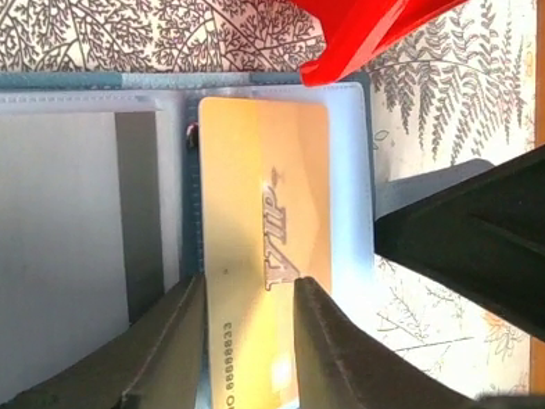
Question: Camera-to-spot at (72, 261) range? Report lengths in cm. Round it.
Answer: about 12 centimetres

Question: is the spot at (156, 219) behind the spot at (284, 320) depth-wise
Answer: no

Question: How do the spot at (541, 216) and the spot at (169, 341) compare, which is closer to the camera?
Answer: the spot at (169, 341)

